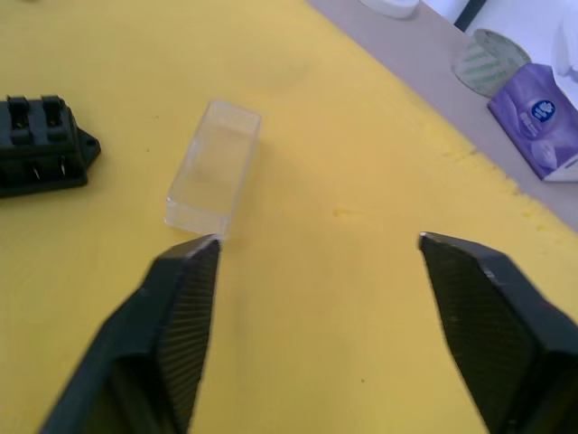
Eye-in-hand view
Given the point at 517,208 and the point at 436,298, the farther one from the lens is the point at 517,208.
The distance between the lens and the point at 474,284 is 74mm.
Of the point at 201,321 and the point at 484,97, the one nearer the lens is the point at 201,321.
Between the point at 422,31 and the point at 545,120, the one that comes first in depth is the point at 545,120.
